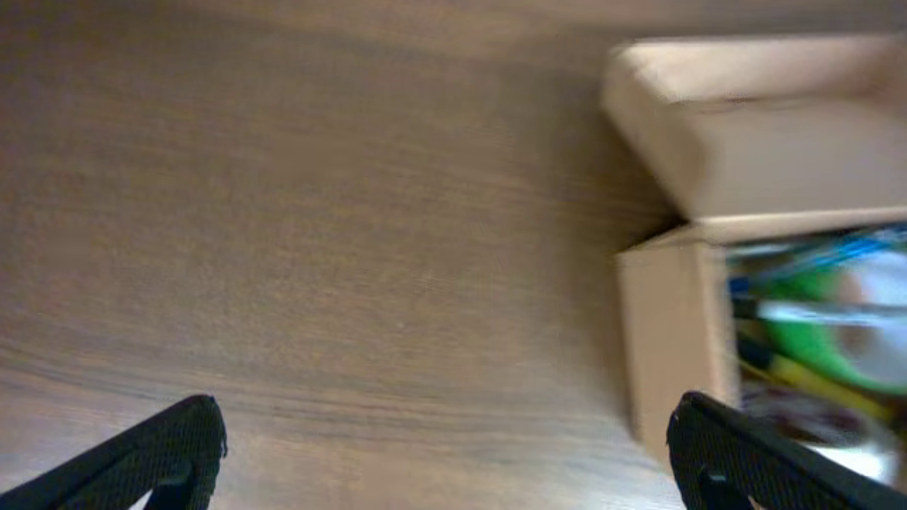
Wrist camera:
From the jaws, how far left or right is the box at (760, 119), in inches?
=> 8.3 inches to the right
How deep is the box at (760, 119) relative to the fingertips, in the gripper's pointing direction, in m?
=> 0.254 meters
